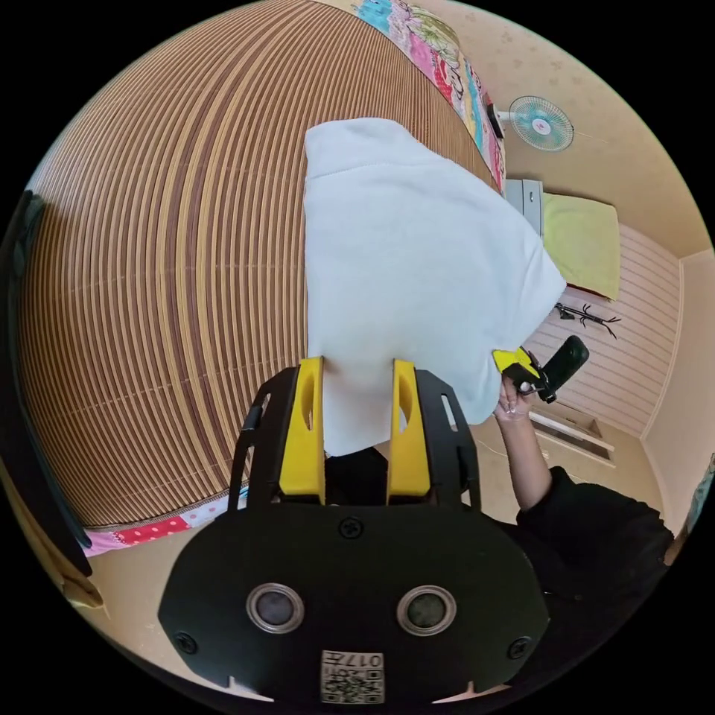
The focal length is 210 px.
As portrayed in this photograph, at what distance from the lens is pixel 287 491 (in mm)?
60

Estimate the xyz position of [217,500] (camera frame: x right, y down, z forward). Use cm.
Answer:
(-15.1, 14.3, 16.3)

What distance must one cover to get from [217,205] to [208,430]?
0.176 metres

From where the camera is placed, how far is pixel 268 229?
0.137m

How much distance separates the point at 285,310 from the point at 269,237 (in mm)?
64

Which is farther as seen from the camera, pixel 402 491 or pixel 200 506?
pixel 200 506

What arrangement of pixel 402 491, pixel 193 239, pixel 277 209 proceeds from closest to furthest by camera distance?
1. pixel 402 491
2. pixel 193 239
3. pixel 277 209

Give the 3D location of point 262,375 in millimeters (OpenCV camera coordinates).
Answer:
(-87, 9, 175)

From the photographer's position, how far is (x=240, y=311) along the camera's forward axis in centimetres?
14.5

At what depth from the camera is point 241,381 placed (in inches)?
6.32

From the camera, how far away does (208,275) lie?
0.116 m

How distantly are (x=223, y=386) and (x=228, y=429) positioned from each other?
4.2cm

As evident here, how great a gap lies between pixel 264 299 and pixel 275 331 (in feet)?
0.097

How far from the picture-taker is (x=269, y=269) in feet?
0.493

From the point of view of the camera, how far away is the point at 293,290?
0.565 feet

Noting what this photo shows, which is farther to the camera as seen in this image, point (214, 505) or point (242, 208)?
point (214, 505)

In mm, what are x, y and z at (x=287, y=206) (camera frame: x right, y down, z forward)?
(-61, -132, 140)

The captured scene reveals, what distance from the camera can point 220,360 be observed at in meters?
0.142

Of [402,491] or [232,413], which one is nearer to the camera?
[402,491]

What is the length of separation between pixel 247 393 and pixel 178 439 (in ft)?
0.244

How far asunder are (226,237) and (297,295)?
7.9 centimetres

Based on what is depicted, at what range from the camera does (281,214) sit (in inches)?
5.44

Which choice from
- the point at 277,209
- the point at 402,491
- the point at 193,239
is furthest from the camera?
the point at 277,209
